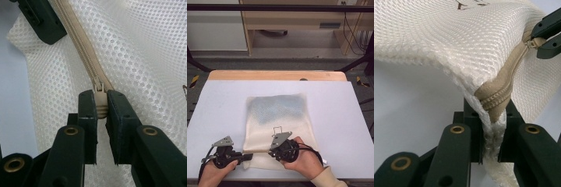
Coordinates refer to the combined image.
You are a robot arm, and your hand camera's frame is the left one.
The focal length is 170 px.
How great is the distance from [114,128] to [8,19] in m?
0.173

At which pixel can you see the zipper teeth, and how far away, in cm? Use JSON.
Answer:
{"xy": [80, 43], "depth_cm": 10.6}

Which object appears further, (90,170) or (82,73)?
(82,73)

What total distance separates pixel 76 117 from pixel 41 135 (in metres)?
0.066

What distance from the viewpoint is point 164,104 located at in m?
0.099

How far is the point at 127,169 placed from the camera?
0.095 meters

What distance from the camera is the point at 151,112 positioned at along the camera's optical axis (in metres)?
0.097

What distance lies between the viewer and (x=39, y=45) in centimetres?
16.3

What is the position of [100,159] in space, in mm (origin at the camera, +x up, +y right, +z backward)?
(-38, 4, -99)

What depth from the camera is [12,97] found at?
15.7 cm

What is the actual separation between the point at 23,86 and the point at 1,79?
0.023m

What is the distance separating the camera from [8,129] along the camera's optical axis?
0.484 feet

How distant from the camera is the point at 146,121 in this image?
0.319ft

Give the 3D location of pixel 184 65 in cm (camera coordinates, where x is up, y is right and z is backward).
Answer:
(2.7, 8.6, -16.4)

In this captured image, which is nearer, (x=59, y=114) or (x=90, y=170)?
(x=90, y=170)

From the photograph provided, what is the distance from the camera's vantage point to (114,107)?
0.083 metres

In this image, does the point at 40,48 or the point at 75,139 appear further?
the point at 40,48

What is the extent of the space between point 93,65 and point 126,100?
30 mm
